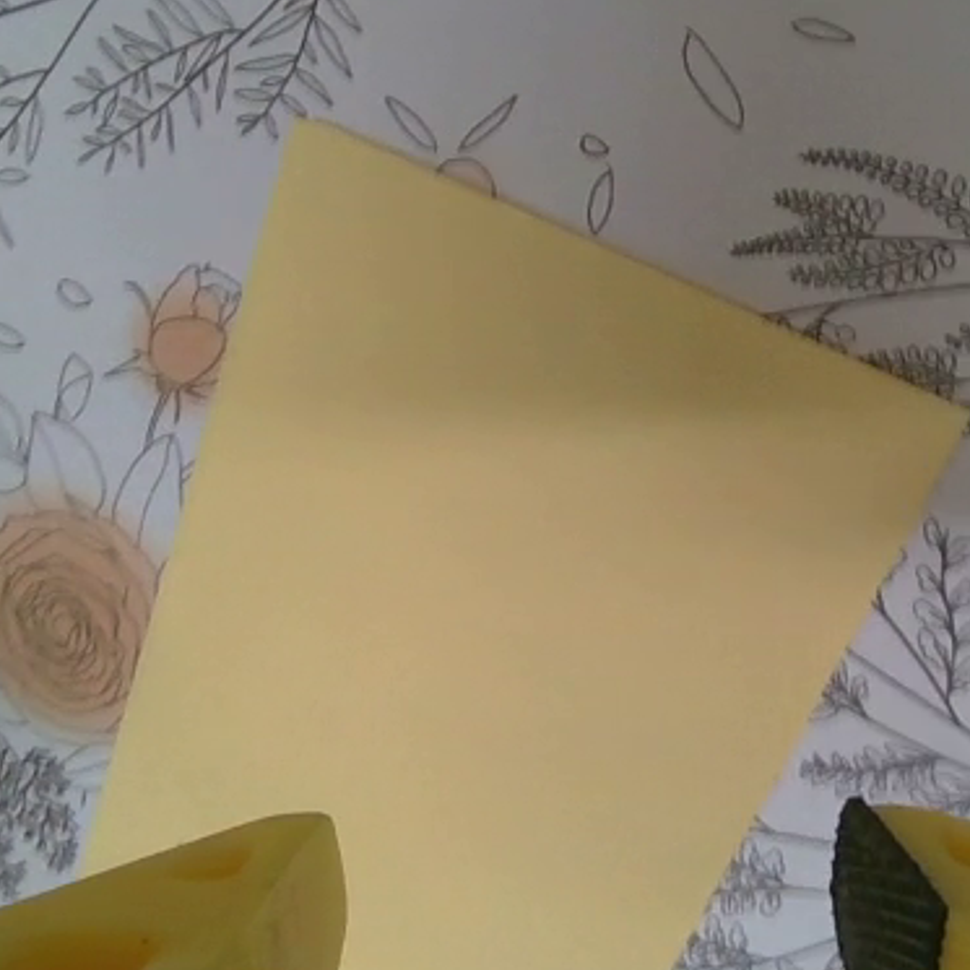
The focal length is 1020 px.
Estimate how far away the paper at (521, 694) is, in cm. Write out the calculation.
Physical span ≈ 9.5 cm
Edges: (178, 538), (760, 803)
Span in pixels = √((760 - 178)² + (803 - 538)²) = 639 px
Distance = focal length × physical span / span in pixels = 1020 × 9.5 / 639 = 15.2 cm
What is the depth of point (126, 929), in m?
0.069
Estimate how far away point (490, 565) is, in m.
0.143
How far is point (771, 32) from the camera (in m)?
0.119
